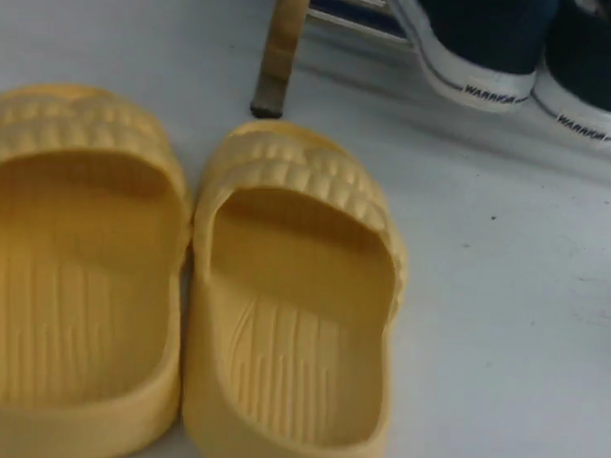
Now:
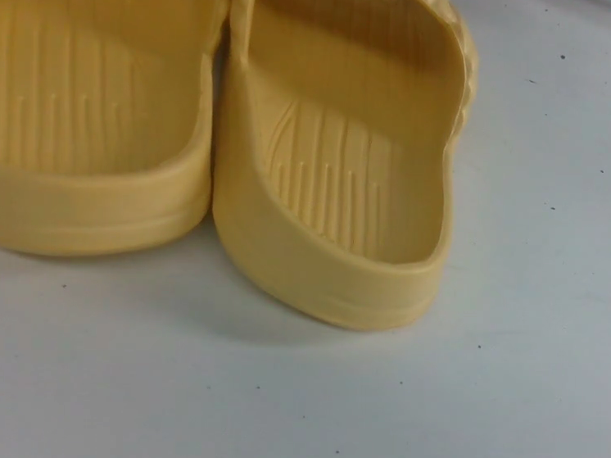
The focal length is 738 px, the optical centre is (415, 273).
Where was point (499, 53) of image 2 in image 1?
[435, 222]
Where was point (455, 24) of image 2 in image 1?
[383, 230]
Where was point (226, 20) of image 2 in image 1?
[189, 244]
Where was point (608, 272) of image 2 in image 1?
[540, 420]
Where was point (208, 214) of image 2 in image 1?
[178, 416]
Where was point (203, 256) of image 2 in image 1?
[178, 450]
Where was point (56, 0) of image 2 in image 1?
[45, 236]
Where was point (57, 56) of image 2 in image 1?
[48, 288]
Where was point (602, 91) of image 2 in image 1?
[530, 245]
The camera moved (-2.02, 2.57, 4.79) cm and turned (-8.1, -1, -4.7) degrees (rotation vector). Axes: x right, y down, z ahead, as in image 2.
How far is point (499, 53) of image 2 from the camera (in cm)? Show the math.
Match in image 1: (435, 222)
Lens distortion: small
With the camera's turn undone = (435, 222) rotated by (8.1, 1, 4.7) degrees = (457, 118)
Shift in y = 118 − 53 = 65 px
Pixels from centre = 118 − 273 = -155 px
Depth = (focal length × move down − pixels from centre × move ahead) ÷ shift = (738 × 2.57 − (-155) × 4.79) ÷ 65 = (1896.66 − (-742.45)) ÷ 65 = 2639.11 ÷ 65 = 40.6 cm
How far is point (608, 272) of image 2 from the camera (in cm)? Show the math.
Match in image 1: (540, 420)
Lens distortion: small
With the camera's turn undone = (540, 420) rotated by (8.1, 1, 4.7) degrees = (543, 324)
Shift in x = 543 − 608 = -65 px
Pixels from centre = 543 − 415 = 128 px
Depth = (focal length × move right − pixels from centre × move ahead) ÷ shift = (738 × (-2.02) − 128 × 4.79) ÷ (-65) = (-1490.76 − 613.12) ÷ (-65) = -2103.88 ÷ (-65) = 32.4 cm
